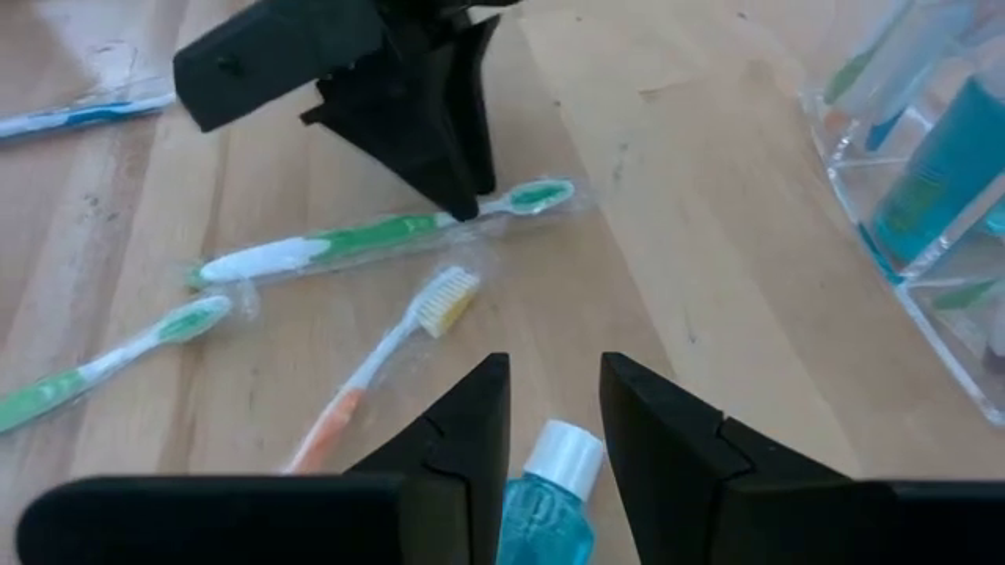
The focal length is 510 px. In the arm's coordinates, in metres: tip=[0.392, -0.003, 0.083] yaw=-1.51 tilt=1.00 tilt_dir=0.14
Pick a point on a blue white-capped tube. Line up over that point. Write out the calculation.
Blue white-capped tube: pixel (548, 487)
Going straight down, the gripper lands at: (563, 461)
Error right in the image ≈ -0.005 m
Error up in the image ≈ -0.008 m
Image right, in the arm's axes = (cos(yaw), sin(yaw)) = (cos(-1.51), sin(-1.51)) = (0.061, -0.998)
Image up, in the arm's axes = (-sin(yaw), cos(yaw)) = (0.998, 0.061)
Move = error right × image right + error up × image up = -0.005 × (0.061, -0.998) + (-0.008) × (0.998, 0.061) = (-0.008, 0.005) m
New position = tip + move = (0.392, -0.003) + (-0.008, 0.005) = (0.384, 0.002) m
Distance to move = √((-0.008)² + 0.005²) = 0.009 m
Lined up to begin with (within 0.02 m)? 0.009 < 0.02, so yes
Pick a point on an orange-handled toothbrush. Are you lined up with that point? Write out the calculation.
Orange-handled toothbrush: pixel (377, 364)
Going straight down, the gripper lands at: (563, 461)
Error right in the image ≈ -0.072 m
Error up in the image ≈ 0.045 m
Image right, in the arm's axes = (cos(yaw), sin(yaw)) = (cos(-1.51), sin(-1.51)) = (0.061, -0.998)
Image up, in the arm's axes = (-sin(yaw), cos(yaw)) = (0.998, 0.061)
Move = error right × image right + error up × image up = -0.072 × (0.061, -0.998) + 0.045 × (0.998, 0.061) = (0.041, 0.075) m
New position = tip + move = (0.392, -0.003) + (0.041, 0.075) = (0.433, 0.072) m
Distance to move = √(0.041² + 0.075²) = 0.085 m
Lined up (within 0.02 m)? 0.085 ≥ 0.02, so no
